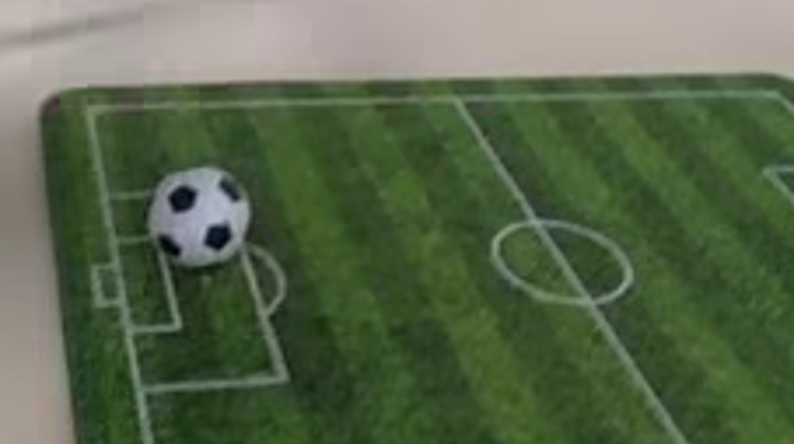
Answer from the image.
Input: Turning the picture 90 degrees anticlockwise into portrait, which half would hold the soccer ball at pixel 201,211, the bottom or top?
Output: bottom
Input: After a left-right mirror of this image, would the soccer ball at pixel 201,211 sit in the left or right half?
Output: right
